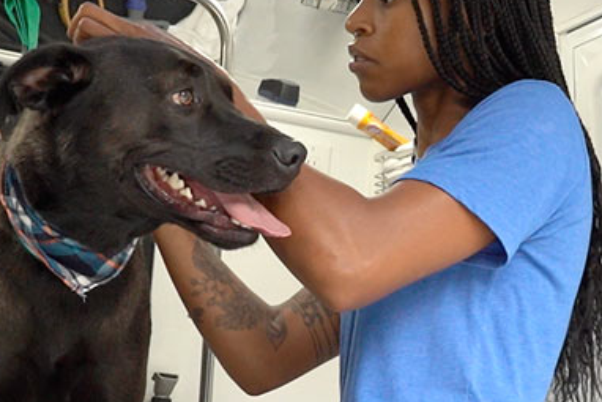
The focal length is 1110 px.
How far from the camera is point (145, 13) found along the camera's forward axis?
9.55 feet

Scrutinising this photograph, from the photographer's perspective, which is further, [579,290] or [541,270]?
[579,290]

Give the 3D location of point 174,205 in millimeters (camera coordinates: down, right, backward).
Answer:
(6, -146, -1268)

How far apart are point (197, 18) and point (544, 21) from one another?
1.86 m

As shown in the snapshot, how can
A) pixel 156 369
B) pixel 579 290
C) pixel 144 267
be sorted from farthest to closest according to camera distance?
pixel 156 369 > pixel 144 267 > pixel 579 290

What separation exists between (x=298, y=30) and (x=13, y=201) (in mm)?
1735

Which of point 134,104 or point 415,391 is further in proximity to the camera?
point 134,104

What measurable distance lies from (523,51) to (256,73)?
199 centimetres

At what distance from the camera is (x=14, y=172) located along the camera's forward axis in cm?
145

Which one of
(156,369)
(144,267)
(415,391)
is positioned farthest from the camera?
(156,369)

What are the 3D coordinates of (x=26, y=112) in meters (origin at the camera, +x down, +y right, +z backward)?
(-0.12, -0.37, -1.48)

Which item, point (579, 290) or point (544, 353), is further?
point (579, 290)

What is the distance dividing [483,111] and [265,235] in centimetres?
24

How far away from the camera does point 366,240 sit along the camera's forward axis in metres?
0.94

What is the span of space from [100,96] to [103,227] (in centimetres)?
17

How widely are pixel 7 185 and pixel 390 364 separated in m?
0.67

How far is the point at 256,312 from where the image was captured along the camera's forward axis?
135 centimetres

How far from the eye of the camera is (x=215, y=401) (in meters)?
2.94

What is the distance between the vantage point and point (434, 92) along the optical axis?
1.25m

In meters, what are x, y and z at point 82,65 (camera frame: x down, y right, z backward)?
(-0.17, -0.27, -1.37)

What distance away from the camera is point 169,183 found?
1.30 metres

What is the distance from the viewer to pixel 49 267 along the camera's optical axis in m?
1.47

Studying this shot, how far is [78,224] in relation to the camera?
1.41 meters
